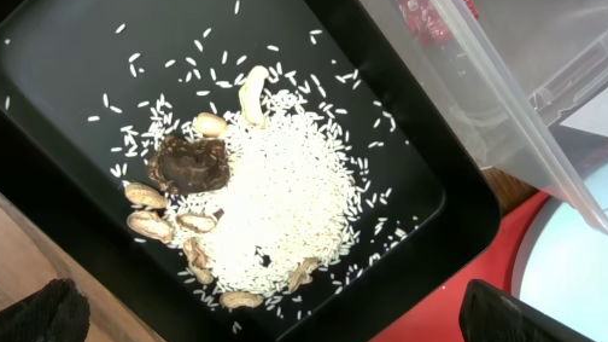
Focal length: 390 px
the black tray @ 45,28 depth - 19cm.
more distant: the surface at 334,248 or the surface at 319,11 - The surface at 334,248.
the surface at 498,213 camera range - 22cm.
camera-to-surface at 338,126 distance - 23cm.
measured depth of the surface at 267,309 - 26cm.
